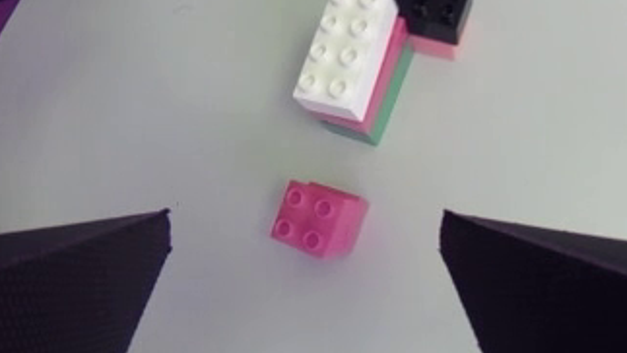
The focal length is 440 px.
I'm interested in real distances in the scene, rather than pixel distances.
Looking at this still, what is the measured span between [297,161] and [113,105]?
18.3 cm

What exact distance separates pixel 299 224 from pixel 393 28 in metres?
0.109

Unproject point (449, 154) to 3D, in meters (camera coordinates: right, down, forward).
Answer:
(0.075, -0.011, 0.236)

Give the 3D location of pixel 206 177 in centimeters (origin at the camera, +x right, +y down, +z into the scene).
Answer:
(-7.1, 0.2, 29.0)

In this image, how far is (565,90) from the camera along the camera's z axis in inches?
8.56

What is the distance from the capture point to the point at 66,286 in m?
0.066

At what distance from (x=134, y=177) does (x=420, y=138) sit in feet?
0.681

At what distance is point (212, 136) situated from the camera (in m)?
0.297

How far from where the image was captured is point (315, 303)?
244mm

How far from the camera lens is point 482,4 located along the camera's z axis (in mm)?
247

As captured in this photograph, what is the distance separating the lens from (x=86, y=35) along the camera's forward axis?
0.389 m

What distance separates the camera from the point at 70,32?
40.3 centimetres

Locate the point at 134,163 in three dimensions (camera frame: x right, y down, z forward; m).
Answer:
(-0.135, -0.007, 0.318)

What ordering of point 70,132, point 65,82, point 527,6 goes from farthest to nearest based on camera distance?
point 65,82
point 70,132
point 527,6

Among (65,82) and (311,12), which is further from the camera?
(65,82)

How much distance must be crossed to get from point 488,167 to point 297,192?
103mm

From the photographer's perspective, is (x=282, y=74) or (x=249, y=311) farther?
(x=282, y=74)

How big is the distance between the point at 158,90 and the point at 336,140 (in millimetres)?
157

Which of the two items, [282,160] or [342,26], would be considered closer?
[342,26]

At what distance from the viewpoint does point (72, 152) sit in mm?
350

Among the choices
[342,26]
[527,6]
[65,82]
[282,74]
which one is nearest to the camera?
[342,26]

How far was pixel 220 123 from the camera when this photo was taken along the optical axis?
297 mm

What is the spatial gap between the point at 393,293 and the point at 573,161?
12.0 cm
